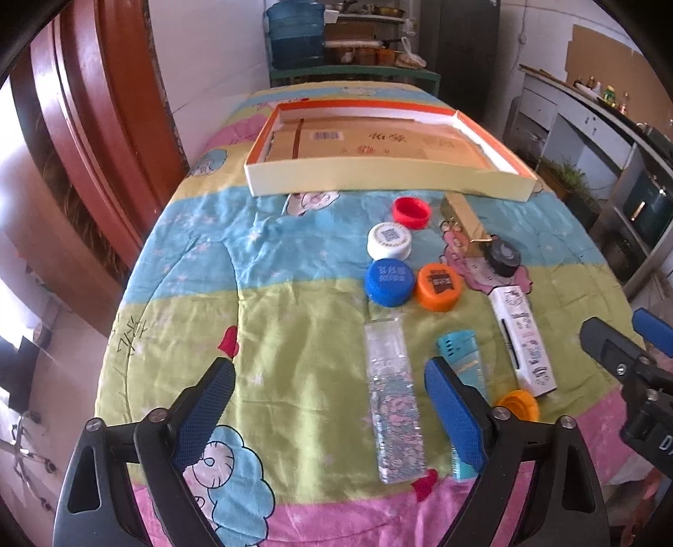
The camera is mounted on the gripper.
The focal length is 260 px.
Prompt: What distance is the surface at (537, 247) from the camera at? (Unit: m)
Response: From the viewpoint of this photo, the surface at (537, 247) is 0.182m away.

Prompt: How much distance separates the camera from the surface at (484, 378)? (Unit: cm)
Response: In camera coordinates, the surface at (484, 378) has a depth of 12.3cm.

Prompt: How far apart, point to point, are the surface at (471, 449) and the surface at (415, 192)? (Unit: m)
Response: Measured in 3D, the distance from the surface at (471, 449) to the surface at (415, 192) is 0.204m.

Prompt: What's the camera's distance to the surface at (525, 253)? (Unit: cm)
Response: The estimated depth of the surface at (525, 253) from the camera is 17.6cm.

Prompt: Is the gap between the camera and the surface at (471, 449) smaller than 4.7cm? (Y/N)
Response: N.

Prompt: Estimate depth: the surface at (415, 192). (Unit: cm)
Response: The surface at (415, 192) is at a depth of 21.1cm.

